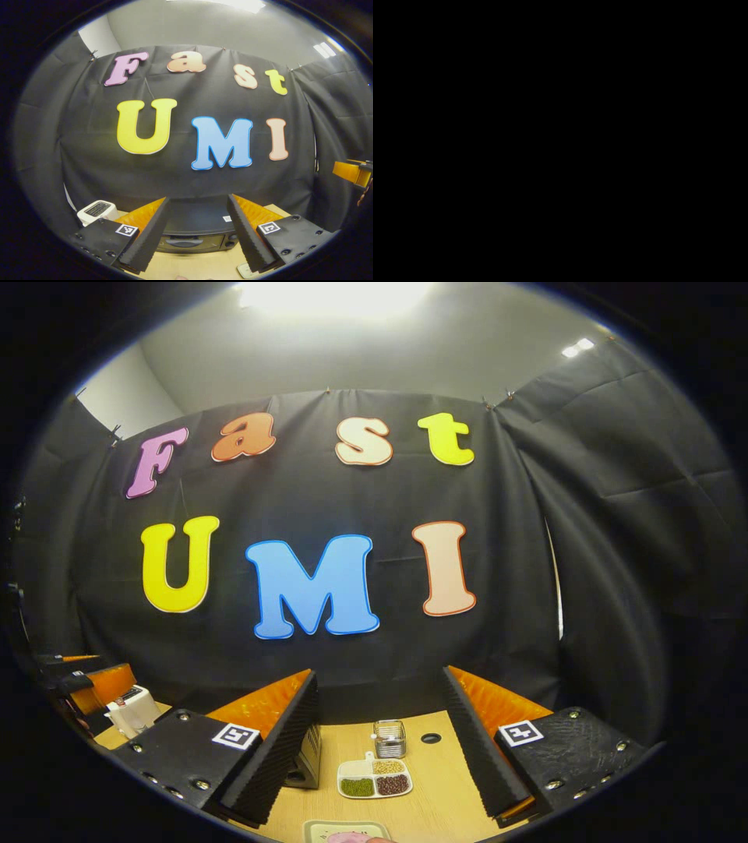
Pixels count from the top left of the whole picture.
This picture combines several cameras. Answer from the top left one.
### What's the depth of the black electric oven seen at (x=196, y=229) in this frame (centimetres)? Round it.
The camera is 31 cm from the black electric oven seen at (x=196, y=229).

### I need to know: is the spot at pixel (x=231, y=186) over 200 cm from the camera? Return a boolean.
false

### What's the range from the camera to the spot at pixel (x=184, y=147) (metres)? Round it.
Estimated at 0.64 m.

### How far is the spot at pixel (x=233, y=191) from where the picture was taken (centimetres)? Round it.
The spot at pixel (x=233, y=191) sits about 63 cm away.

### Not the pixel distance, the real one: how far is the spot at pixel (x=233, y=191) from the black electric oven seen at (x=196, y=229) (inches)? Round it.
About 16 in apart.

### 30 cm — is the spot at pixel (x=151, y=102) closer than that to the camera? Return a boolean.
false

